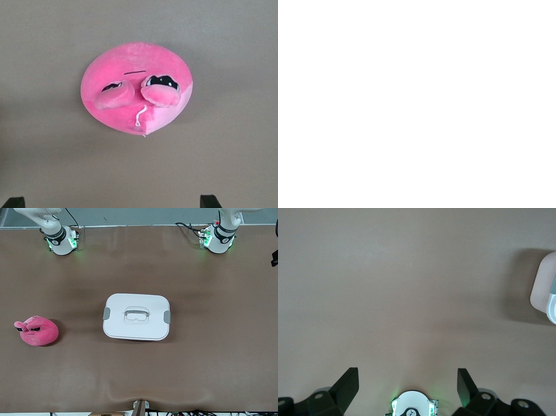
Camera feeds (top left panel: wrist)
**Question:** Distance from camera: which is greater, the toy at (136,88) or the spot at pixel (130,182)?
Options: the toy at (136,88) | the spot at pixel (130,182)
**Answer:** the spot at pixel (130,182)

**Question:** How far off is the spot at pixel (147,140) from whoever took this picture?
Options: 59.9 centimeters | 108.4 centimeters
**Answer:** 59.9 centimeters

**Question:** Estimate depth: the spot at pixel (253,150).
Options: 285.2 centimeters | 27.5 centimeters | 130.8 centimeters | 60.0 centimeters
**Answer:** 60.0 centimeters

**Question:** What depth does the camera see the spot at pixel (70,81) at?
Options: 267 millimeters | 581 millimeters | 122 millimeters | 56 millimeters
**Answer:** 581 millimeters

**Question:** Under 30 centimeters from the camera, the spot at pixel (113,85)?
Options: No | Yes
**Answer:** No

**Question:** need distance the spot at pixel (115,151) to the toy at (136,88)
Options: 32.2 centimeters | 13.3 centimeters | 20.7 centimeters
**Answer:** 20.7 centimeters

